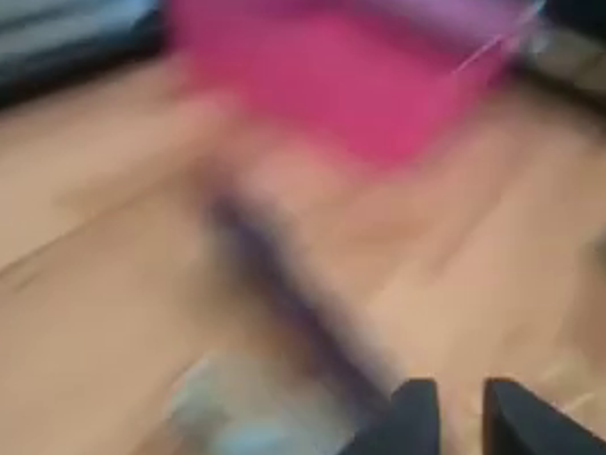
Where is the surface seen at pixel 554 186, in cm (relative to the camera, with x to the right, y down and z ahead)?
(18.2, -3.0, 52.3)

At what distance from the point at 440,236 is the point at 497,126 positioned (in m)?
0.18

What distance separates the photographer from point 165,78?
51.5 centimetres

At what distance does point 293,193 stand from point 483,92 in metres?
0.24

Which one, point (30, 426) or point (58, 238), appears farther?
point (58, 238)

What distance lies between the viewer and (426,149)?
1.706 feet

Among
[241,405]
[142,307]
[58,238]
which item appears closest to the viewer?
[241,405]

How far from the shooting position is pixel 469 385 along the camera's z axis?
341 mm

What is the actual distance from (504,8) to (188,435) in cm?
49.5

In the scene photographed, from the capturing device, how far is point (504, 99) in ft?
2.06

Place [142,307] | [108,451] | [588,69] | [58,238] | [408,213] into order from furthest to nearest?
[588,69]
[408,213]
[58,238]
[142,307]
[108,451]

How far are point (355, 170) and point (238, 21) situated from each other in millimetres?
114

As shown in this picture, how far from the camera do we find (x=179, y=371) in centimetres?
31.3

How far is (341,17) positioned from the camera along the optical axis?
2.256ft

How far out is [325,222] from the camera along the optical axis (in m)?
0.42

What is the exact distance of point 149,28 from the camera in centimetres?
53.0

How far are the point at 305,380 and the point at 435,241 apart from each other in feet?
0.49

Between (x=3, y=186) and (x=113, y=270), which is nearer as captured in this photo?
(x=113, y=270)

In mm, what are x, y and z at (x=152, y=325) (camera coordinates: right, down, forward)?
(-65, 43, 332)

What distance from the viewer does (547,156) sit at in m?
0.56

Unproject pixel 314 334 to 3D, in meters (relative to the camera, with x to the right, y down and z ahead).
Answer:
(0.006, 0.049, 0.340)

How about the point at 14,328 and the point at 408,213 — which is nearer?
the point at 14,328

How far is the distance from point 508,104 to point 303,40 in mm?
243
